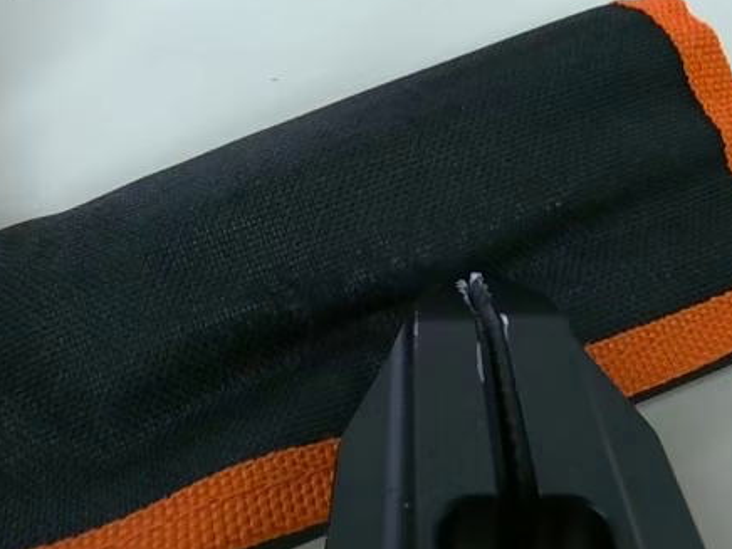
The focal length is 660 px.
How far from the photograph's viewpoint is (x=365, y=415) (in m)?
0.07

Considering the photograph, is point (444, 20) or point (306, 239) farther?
point (444, 20)

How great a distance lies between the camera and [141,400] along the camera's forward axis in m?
0.10

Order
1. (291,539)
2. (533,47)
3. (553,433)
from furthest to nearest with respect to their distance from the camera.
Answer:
1. (533,47)
2. (291,539)
3. (553,433)

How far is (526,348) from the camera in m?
0.07

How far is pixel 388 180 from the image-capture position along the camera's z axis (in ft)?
0.35

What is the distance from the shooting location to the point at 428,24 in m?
0.13

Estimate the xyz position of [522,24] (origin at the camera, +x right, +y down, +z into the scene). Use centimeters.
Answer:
(3.2, -5.1, 13.0)

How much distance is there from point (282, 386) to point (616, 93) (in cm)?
7.5

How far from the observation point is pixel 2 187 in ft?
0.42

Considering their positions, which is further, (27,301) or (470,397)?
(27,301)

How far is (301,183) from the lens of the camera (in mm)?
109

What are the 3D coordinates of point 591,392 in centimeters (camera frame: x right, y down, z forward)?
(2.3, 1.2, 6.7)

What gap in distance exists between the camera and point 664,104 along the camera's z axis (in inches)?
4.39

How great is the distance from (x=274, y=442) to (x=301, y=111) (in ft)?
0.21

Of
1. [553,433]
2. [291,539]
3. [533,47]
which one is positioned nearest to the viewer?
[553,433]

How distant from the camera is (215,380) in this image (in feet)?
0.32

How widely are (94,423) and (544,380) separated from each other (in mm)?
64

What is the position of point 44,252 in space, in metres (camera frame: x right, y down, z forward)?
(-0.052, -0.004, 0.110)

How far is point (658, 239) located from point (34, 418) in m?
0.10

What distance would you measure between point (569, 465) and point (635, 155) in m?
0.07

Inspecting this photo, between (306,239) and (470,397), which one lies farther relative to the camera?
(306,239)

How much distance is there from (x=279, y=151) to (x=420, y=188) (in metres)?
0.03
